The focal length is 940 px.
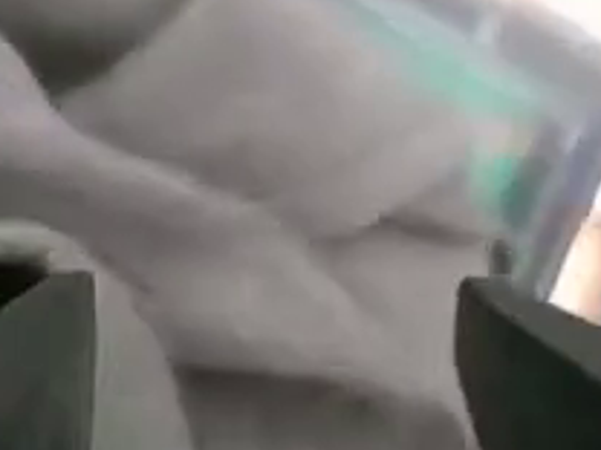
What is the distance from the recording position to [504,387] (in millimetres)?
100

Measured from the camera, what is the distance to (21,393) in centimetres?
7.5

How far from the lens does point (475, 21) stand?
31.5 centimetres

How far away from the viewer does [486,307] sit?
103 millimetres

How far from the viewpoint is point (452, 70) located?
310 millimetres

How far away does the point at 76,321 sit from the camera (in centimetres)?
9.2
